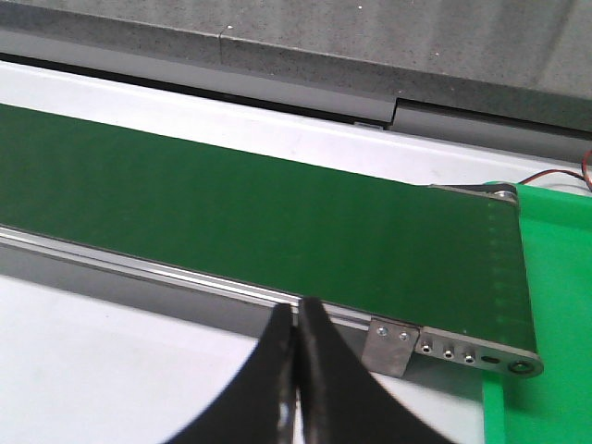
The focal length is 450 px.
How far is pixel 138,265 from where the picture was taken, in cm? Digits only.
=> 34.0
How far is pixel 146,410 from where the picture was taken, in cm? Digits only.
=> 32.8
How far is pixel 247,286 from where the picture was taken, in cm? Digits only.
=> 32.8
How far is pixel 381,128 from where the picture was taken, in cm? Digits only.
=> 59.7
How far is pixel 171,90 from where the picture was taken, in cm? Digits only.
=> 63.3
How far is pixel 427,229 from where the picture was taken, in cm? Digits only.
=> 37.4
Need depth of pixel 55,69 from the camera. Measure in cm. Digits only.
=> 65.7
what is distance between pixel 427,229 and pixel 138,265
Measure in cm. Digits only.
=> 22.9
